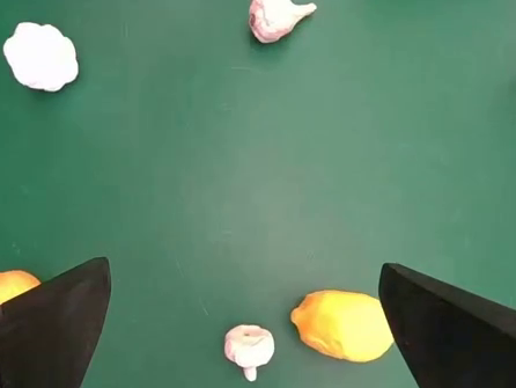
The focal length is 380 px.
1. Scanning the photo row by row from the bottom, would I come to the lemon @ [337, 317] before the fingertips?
Yes.
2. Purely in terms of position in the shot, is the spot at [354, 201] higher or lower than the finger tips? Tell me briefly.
In the shot, the spot at [354, 201] appears higher than the finger tips.
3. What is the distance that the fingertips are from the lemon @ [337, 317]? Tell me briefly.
Roughly 16.5 centimetres.
